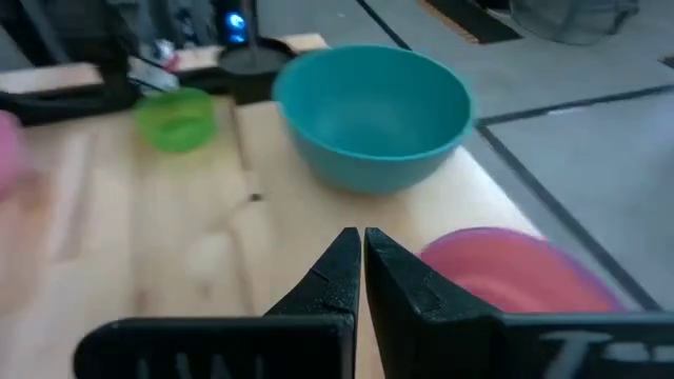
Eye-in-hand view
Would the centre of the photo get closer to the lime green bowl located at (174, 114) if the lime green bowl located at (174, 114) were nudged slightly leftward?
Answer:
no
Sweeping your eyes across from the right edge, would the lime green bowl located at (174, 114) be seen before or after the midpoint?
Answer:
after
